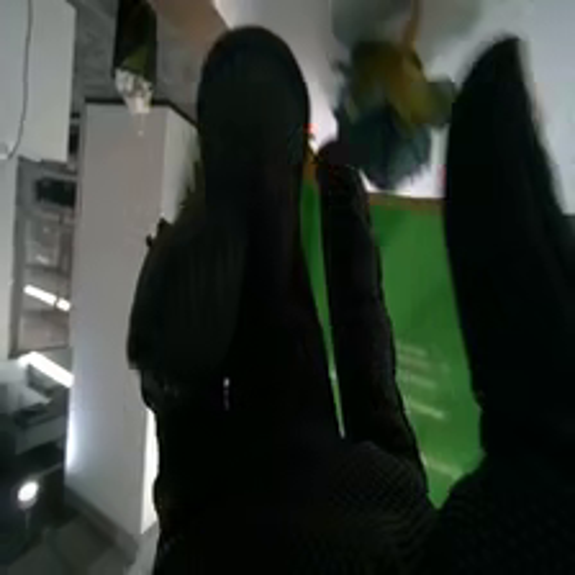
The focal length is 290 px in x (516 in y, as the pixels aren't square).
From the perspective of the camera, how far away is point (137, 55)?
1.60m

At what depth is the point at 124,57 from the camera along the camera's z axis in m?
1.59

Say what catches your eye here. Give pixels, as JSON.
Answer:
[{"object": "dark blue flower", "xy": [383, 145]}]

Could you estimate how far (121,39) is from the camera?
5.277 ft

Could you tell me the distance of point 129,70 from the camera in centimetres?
158.8
